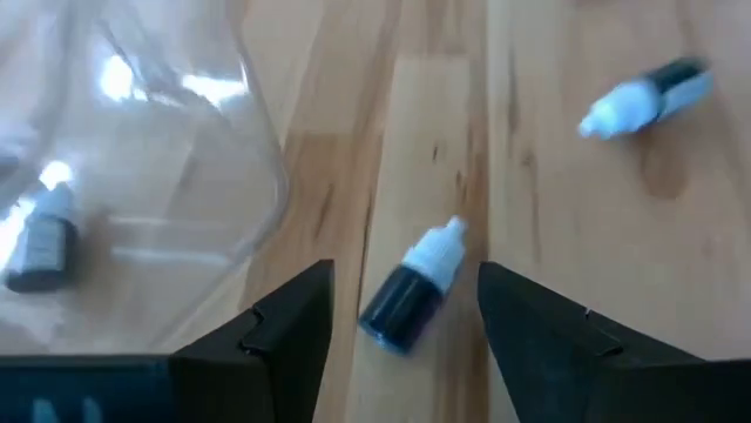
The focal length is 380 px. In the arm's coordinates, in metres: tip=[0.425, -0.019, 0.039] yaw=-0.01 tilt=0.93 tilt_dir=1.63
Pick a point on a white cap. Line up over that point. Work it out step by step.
White cap: at (435, 253)
Where the gripper would land: (413, 292)
Gap right in the picture ≈ 0.008 m
Gap up in the picture ≈ 0.013 m
Picture right, in the arm's axes = (cos(yaw), sin(yaw)) = (cos(-0.01), sin(-0.01)) = (1.000, -0.010)
Picture up, in the arm's axes = (-sin(yaw), cos(yaw)) = (0.010, 1.000)
Move = gap right * picture right + gap up * picture up = 0.008 * (1.000, -0.010) + 0.013 * (0.010, 1.000) = (0.008, 0.013) m
Goal = tip + move = (0.425, -0.019) + (0.008, 0.013) = (0.433, -0.006) m
Distance to move = sqrt(0.008^2 + 0.013^2) = 0.015 m
Lined up to begin with (within 0.02 m)? 0.015 < 0.02, so yes
